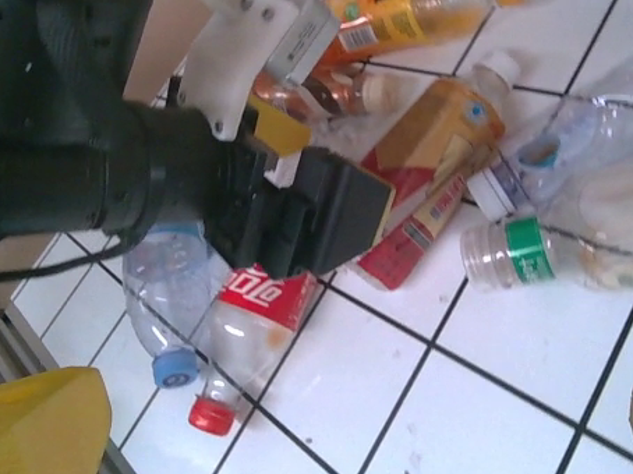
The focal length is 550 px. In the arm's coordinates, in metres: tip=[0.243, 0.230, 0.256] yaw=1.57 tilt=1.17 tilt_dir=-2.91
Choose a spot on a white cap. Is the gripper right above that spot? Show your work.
White cap: at (485, 190)
Going straight down, the gripper lands: below the picture
Gap right in the picture: about -0.018 m
Gap up in the picture: about 0.177 m
Picture right, in the arm's axes = (cos(yaw), sin(yaw)) = (cos(1.57), sin(1.57)) = (0.001, 1.000)
Picture up, in the arm's axes = (-sin(yaw), cos(yaw)) = (-1.000, 0.001)
Move = gap right * picture right + gap up * picture up = -0.018 * (0.001, 1.000) + 0.177 * (-1.000, 0.001) = (-0.177, -0.018) m
New position = tip + move = (0.243, 0.230) + (-0.177, -0.018) = (0.066, 0.212) m
Distance to move = sqrt((-0.177)^2 + (-0.018)^2) = 0.178 m
Lined up (within 0.02 m)? 0.178 >= 0.02, so no
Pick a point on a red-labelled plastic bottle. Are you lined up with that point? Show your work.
Red-labelled plastic bottle: at (255, 315)
Going straight down, the gripper lands: below the picture
Gap right in the picture: about -0.185 m
Gap up in the picture: about 0.129 m
Picture right, in the arm's axes = (cos(yaw), sin(yaw)) = (cos(1.57), sin(1.57)) = (0.001, 1.000)
Picture up, in the arm's axes = (-sin(yaw), cos(yaw)) = (-1.000, 0.001)
Move = gap right * picture right + gap up * picture up = -0.185 * (0.001, 1.000) + 0.129 * (-1.000, 0.001) = (-0.129, -0.185) m
New position = tip + move = (0.243, 0.230) + (-0.129, -0.185) = (0.114, 0.045) m
Distance to move = sqrt((-0.129)^2 + (-0.185)^2) = 0.226 m
Lined up (within 0.02 m)? 0.226 >= 0.02, so no
